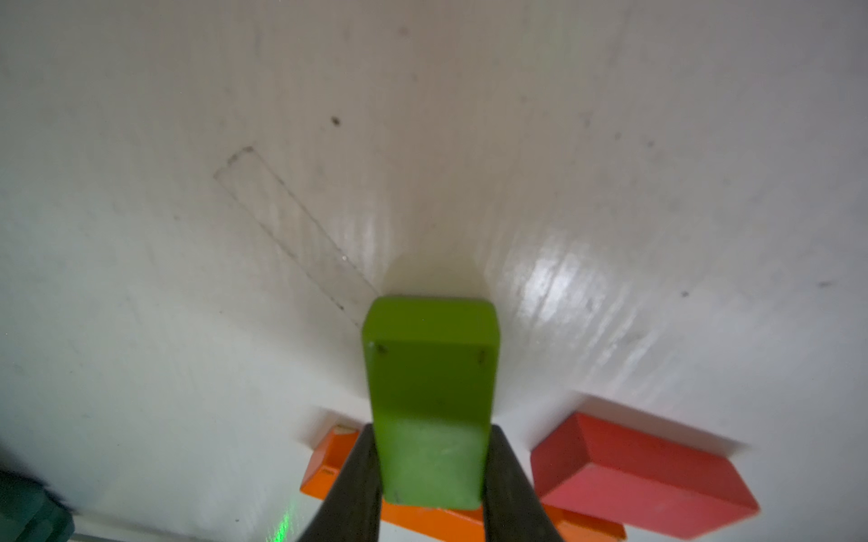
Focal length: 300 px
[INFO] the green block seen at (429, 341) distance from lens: 6.4 cm.
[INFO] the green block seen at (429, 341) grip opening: 2.9 cm.
